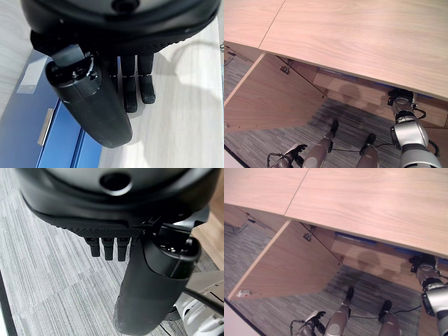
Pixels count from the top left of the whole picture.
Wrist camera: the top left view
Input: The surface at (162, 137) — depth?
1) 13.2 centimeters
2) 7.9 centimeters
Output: 1) 13.2 centimeters
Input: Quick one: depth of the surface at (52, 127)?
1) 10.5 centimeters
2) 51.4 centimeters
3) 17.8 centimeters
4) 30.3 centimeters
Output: 1) 10.5 centimeters
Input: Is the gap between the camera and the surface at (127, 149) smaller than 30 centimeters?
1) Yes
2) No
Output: 1) Yes
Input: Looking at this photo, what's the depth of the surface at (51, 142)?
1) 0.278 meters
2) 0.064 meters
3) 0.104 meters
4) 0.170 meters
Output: 3) 0.104 meters
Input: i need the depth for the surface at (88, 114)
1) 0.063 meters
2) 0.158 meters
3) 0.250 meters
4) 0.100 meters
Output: 1) 0.063 meters
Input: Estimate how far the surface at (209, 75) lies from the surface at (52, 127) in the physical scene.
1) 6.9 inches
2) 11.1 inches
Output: 1) 6.9 inches
